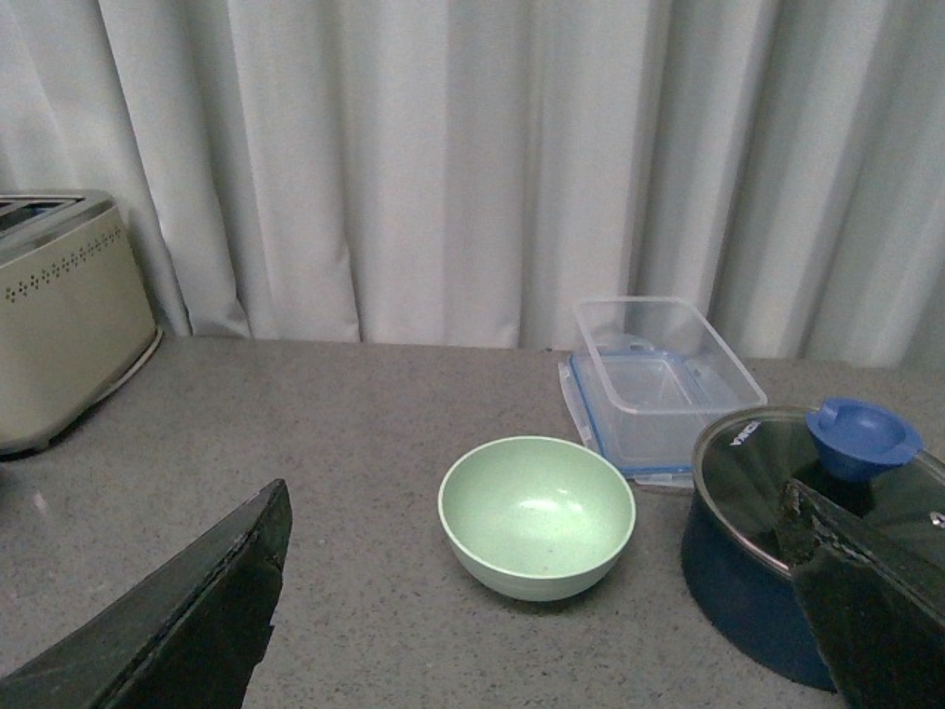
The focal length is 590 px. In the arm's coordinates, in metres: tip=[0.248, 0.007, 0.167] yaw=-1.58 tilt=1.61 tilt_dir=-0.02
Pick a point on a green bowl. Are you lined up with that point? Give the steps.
Green bowl: pixel (536, 510)
Where the gripper would land if lowered vertically: below the image
Error right in the image ≈ 0.035 m
Error up in the image ≈ 0.274 m
Image right, in the arm's axes = (cos(yaw), sin(yaw)) = (cos(-1.58), sin(-1.58)) = (-0.009, -1.000)
Image up, in the arm's axes = (-sin(yaw), cos(yaw)) = (1.000, -0.009)
Move = error right * image right + error up * image up = 0.035 * (-0.009, -1.000) + 0.274 * (1.000, -0.009) = (0.274, -0.037) m
Target = tip + move = (0.248, 0.007) + (0.274, -0.037) = (0.522, -0.030) m
Length of the move = sqrt(0.274^2 + (-0.037)^2) = 0.276 m
Lined up (within 0.02 m)? 0.276 >= 0.02, so no
